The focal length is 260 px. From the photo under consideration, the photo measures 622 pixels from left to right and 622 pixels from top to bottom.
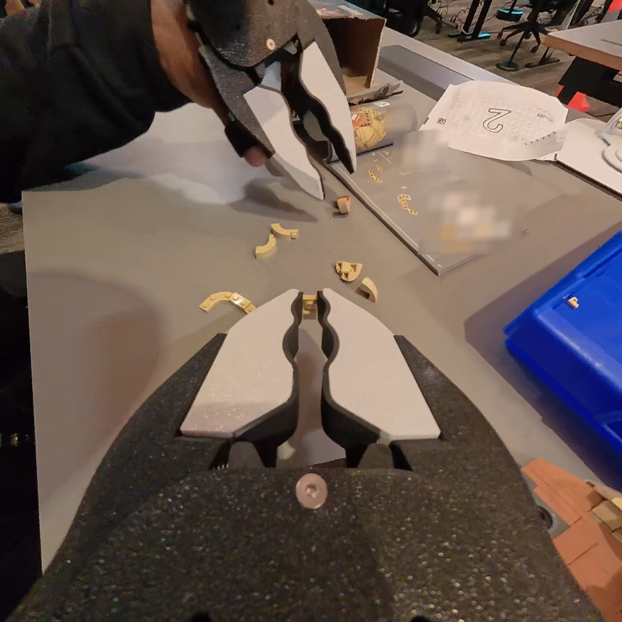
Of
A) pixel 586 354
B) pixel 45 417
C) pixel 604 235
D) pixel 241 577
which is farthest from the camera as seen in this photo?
pixel 604 235

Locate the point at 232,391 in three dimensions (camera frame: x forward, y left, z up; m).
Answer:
(0.073, 0.022, -0.023)

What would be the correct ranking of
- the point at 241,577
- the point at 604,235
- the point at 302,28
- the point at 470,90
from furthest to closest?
the point at 470,90
the point at 604,235
the point at 302,28
the point at 241,577

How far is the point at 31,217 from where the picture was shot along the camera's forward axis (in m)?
0.248

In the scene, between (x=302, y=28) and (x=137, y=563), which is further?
(x=302, y=28)

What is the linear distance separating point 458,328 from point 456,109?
35.7 cm

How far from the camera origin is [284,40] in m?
0.183

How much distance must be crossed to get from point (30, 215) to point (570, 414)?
18.63 inches

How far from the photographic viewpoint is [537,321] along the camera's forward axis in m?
0.149

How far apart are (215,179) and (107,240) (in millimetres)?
125

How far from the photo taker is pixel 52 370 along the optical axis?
0.174 metres

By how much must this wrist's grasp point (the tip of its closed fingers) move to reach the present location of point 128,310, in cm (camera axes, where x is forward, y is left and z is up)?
(5.6, 14.0, -0.9)

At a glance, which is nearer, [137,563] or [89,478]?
[137,563]

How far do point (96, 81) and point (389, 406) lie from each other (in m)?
0.309

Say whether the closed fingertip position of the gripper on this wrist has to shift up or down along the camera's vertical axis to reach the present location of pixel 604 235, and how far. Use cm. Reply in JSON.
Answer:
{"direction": "up", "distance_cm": 6.8}

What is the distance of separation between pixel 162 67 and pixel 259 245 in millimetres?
153

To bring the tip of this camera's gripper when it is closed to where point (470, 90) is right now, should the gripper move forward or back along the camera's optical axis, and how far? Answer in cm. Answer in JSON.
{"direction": "forward", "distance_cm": 23.5}

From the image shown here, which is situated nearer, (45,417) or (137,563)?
(137,563)

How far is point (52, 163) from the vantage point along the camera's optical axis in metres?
0.252

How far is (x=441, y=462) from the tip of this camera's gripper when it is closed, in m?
0.101

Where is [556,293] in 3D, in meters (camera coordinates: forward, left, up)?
(0.140, -0.132, 0.010)

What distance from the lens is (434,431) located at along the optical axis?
0.065 meters

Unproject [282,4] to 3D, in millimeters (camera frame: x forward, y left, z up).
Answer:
(177, 19, 208)

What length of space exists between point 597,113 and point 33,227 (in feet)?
12.960

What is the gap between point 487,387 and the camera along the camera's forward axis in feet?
0.587

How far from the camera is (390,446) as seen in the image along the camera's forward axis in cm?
6.2

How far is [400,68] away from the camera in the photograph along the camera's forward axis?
1.614 feet
